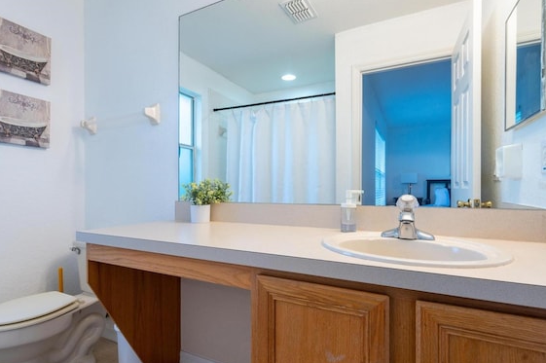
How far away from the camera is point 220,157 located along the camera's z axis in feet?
5.30

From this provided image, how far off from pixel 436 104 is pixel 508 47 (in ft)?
0.90

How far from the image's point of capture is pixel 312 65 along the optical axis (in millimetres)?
1365

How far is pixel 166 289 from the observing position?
5.25 feet

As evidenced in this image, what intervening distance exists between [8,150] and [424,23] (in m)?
2.27

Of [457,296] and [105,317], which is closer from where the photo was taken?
[457,296]

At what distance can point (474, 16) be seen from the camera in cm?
111

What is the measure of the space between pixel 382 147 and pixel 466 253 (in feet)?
1.66

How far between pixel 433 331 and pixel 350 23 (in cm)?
121

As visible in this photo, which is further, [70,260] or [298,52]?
[70,260]

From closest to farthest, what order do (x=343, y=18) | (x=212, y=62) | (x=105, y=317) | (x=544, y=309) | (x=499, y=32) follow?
(x=544, y=309)
(x=499, y=32)
(x=343, y=18)
(x=212, y=62)
(x=105, y=317)

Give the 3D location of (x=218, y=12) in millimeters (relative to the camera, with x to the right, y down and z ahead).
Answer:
(-302, -928, 1597)

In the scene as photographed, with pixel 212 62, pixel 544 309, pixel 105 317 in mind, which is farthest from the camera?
pixel 105 317

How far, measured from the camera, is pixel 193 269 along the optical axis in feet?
3.10

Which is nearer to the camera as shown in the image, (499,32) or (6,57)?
(499,32)

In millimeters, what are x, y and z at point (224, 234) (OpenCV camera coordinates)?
(-195, 209, 1144)

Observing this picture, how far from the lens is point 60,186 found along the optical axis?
195cm

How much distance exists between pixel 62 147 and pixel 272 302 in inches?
77.1

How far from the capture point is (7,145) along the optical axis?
1.67m

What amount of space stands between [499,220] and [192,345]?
1.58 m

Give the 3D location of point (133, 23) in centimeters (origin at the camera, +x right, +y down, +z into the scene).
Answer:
(-90, -102, 186)

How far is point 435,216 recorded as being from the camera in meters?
1.13

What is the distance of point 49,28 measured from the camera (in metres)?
1.90
